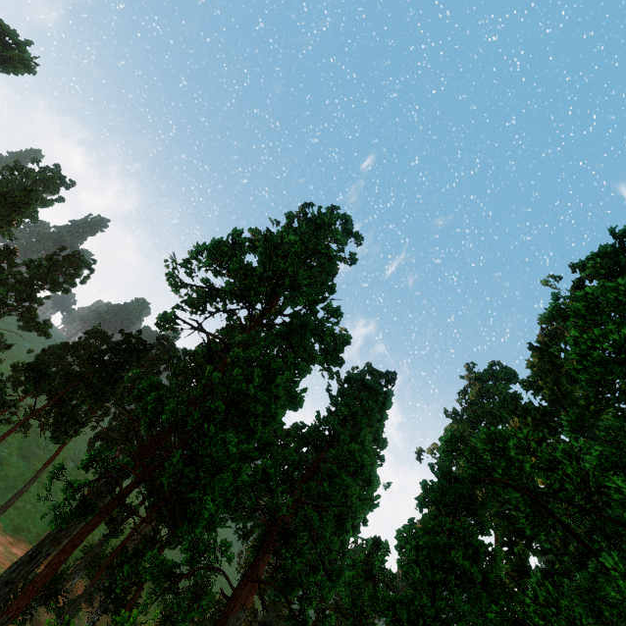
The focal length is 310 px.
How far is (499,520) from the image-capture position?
38112mm

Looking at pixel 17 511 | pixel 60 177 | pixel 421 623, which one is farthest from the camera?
pixel 60 177

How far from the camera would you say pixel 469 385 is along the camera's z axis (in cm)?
6386

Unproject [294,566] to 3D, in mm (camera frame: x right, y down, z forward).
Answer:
(-1073, 14758, 18314)

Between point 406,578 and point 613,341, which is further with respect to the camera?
point 406,578

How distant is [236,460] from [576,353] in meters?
17.5

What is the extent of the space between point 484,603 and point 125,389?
4915 cm

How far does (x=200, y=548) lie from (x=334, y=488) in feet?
25.5

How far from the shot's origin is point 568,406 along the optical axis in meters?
42.3

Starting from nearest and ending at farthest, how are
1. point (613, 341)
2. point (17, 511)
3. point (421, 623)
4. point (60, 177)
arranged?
point (613, 341)
point (421, 623)
point (17, 511)
point (60, 177)

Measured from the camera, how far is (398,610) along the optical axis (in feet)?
45.1

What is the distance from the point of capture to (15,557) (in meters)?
36.1

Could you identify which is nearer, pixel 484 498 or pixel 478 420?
pixel 484 498

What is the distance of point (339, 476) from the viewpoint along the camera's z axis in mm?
20624

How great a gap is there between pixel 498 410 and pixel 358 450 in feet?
133

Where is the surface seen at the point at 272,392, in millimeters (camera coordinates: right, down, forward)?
(-2737, 5315, 20973)

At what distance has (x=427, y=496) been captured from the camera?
1913cm

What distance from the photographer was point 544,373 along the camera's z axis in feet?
161

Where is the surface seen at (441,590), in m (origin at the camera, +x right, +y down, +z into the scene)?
(5.71, 12.38, 14.06)

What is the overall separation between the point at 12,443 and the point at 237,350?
5787 cm

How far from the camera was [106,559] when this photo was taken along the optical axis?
27465 mm

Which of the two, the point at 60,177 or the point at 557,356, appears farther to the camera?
the point at 60,177

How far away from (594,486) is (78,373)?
45.0 meters
